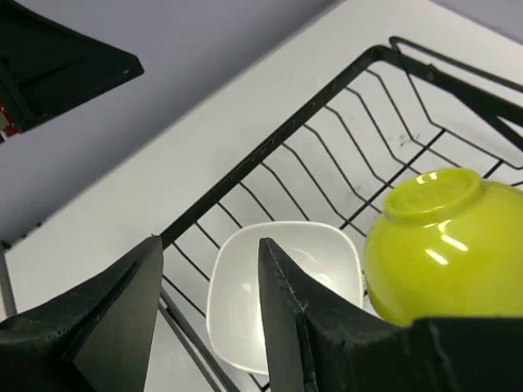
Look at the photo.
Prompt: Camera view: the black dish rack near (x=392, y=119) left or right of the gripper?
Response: right

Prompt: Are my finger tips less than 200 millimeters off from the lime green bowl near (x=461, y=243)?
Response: yes

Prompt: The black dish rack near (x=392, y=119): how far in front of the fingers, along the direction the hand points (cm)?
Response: 30.0 centimeters

